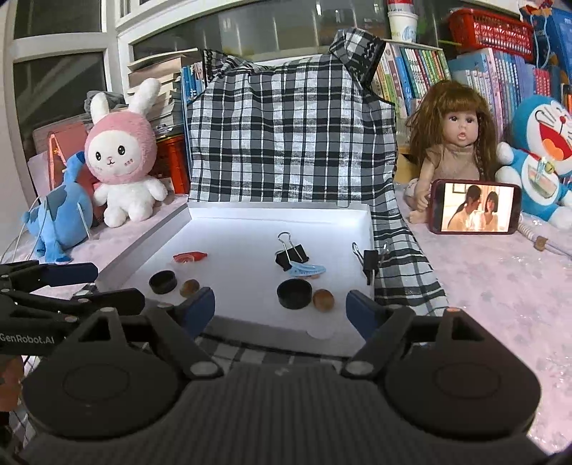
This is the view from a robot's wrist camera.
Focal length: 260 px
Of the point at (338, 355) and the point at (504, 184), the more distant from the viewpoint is the point at (504, 184).
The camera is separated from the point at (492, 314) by 8 in.
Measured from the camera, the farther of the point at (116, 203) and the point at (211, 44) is the point at (211, 44).
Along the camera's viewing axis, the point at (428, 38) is 21 in out.
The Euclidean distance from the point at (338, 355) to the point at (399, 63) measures 22 in.
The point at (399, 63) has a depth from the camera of 17 in.
